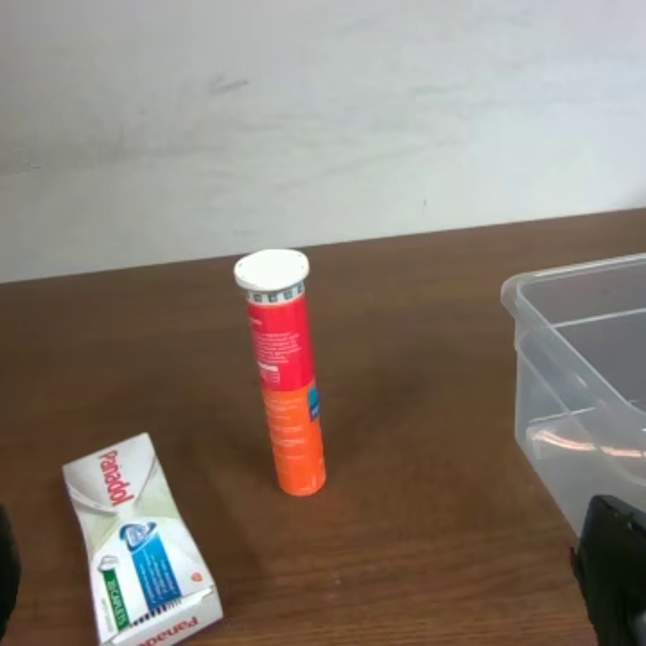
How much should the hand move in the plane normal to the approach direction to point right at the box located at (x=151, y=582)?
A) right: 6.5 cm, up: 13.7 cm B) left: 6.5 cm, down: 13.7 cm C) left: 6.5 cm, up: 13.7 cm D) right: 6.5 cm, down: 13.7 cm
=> B)
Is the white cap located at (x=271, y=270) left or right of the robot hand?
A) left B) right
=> A)
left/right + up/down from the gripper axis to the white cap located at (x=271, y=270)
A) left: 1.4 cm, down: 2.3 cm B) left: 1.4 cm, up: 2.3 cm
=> A)
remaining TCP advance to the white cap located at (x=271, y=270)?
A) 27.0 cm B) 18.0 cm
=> B)
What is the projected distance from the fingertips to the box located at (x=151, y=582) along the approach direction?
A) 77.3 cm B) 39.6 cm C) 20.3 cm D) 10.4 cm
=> D)
